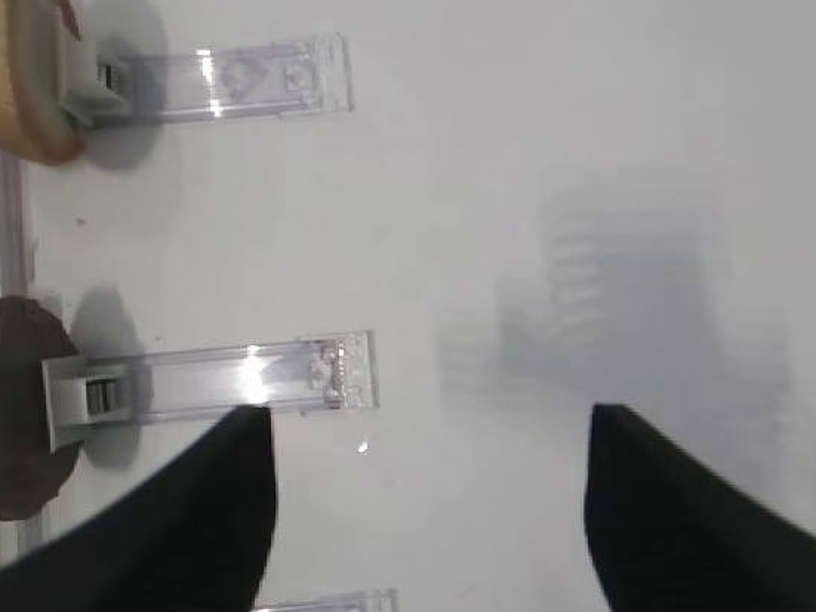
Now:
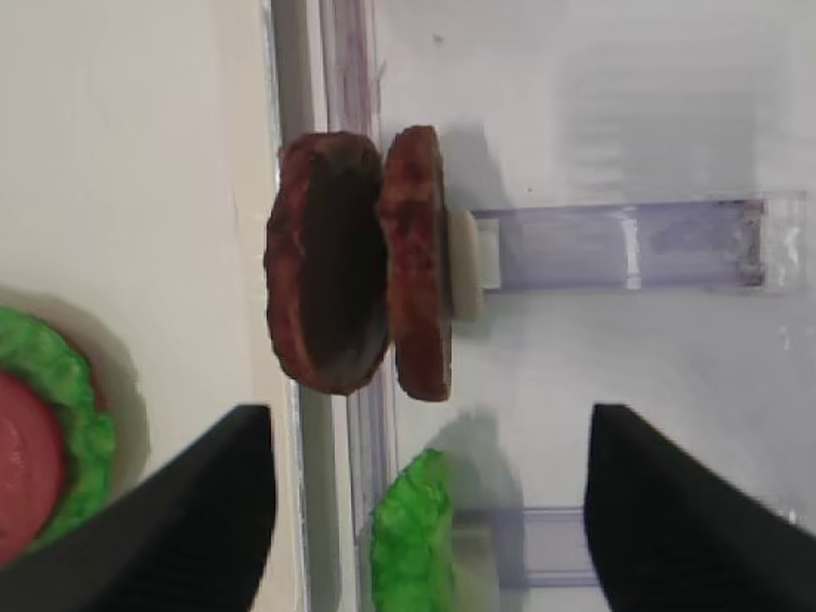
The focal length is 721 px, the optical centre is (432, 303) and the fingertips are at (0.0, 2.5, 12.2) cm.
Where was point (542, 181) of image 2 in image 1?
[168, 331]
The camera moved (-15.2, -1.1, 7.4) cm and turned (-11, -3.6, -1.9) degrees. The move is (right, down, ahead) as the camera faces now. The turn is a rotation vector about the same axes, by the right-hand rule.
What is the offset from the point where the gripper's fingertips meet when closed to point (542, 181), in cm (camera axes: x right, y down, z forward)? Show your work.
Same point in image 1: (168, 331)
Lens distortion: small
With the camera's turn undone = (168, 331) rotated by (11, 3.6, 1.9) degrees = (217, 185)
Shift in x = 217 - 542 = -325 px
Pixels from centre = 217 - 432 = -215 px
Depth = (focal length * move right - pixels from centre * move ahead) / shift = (721 * (-15.2) - (-215) * 7.4) / (-325) = (-10959.2 - (-1591)) / (-325) = -9368.2 / (-325) = 28.8 cm
Right of the camera = (x - centre x) * depth / focal length = (542 - 432) * 28.8 / 721 = 4.4 cm
Down from the camera = (y - centre y) * depth / focal length = (181 - 303) * 28.8 / 721 = -4.9 cm
From the fingertips = (right, down, depth) - fingertips = (4.4, -4.9, 28.8) - (0.0, 2.5, 12.2) = (4.4, -7.4, 16.6) cm
Between the fingers? no
